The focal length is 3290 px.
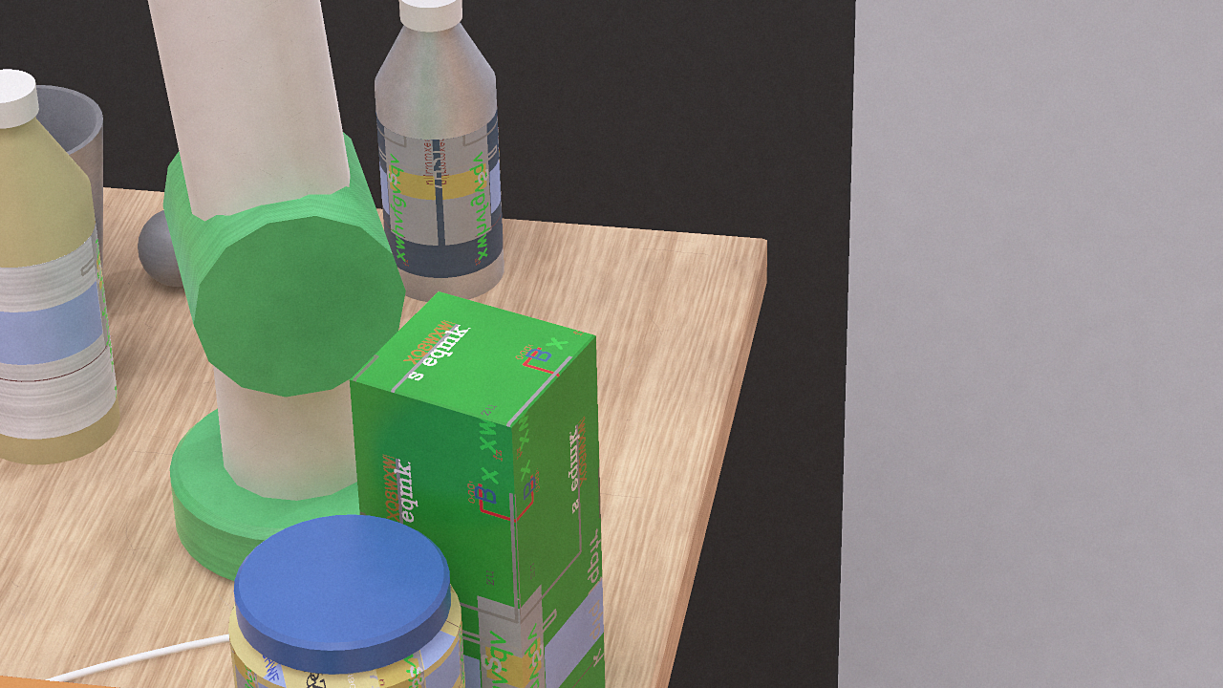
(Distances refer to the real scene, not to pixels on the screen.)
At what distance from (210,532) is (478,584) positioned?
227 millimetres

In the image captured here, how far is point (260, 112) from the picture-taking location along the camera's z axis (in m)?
1.34

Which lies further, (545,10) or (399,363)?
(545,10)

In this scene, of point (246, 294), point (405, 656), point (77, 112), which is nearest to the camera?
point (405, 656)

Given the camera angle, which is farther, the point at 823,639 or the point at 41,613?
the point at 823,639

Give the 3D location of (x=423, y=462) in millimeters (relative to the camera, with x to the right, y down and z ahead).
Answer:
(-71, 44, 1236)

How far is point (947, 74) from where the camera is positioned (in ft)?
11.71

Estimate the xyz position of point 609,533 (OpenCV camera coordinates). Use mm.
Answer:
(-1, 86, 1483)

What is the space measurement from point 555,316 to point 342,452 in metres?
0.21

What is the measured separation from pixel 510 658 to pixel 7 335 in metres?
0.35

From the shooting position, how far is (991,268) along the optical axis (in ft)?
10.66

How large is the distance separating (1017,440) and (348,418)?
1647mm

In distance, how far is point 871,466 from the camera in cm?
298.4

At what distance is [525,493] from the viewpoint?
123.0 centimetres

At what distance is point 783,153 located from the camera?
2.01 m

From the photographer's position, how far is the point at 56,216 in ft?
4.82

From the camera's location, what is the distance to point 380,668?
119.5 centimetres
